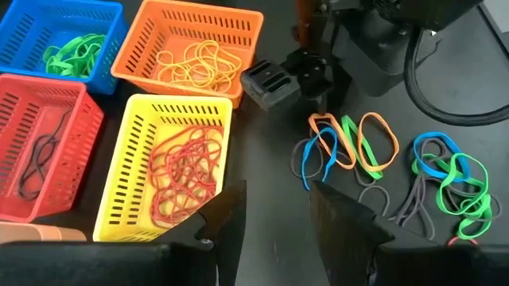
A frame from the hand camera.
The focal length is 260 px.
In a 1x2 grid whose cells are indexed by decreasing x, which cell contains the blue basket at (43, 23), column 1 or column 0?

column 1

If I push the yellow basket at (160, 114) from its left side, will it move toward the centre or away from the centre of the photo?

toward the centre

If the left and right halves of the photo were swapped, would the part of the blue basket at (43, 23) end up in the right half?

yes

Which edge of the photo, right or left, is the red basket at (37, 98) nearer to?

left

